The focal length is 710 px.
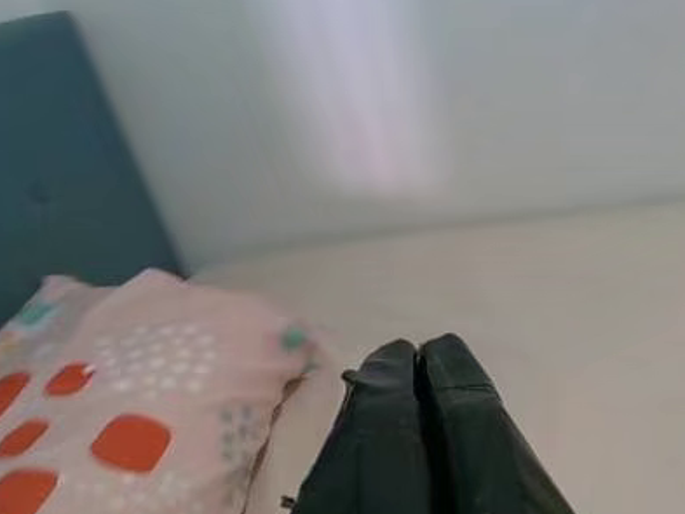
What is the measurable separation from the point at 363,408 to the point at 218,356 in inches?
25.27

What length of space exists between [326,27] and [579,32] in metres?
0.322

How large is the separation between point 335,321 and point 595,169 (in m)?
0.403

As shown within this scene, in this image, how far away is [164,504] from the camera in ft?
1.834

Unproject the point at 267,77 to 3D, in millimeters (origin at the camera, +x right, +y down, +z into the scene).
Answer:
(-106, -252, 1006)

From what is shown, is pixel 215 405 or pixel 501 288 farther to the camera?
pixel 501 288

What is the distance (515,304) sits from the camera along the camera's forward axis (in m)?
0.809

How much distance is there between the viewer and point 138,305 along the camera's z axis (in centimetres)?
77.6

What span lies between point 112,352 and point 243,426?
149 mm

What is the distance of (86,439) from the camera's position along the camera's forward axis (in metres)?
0.587

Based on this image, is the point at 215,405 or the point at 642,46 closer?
the point at 215,405

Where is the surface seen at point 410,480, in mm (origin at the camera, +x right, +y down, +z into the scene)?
(7, 23, 71)

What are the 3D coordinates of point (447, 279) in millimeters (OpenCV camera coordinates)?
(132, 29, 898)

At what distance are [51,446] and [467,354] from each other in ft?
1.872

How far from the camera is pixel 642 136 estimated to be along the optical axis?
912 millimetres

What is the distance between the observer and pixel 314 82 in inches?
39.14

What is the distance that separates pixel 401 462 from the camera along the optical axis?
0.073 metres

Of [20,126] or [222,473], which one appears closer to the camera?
[222,473]

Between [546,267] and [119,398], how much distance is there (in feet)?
1.692

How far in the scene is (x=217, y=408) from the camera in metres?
0.655

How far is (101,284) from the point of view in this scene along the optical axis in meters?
1.004
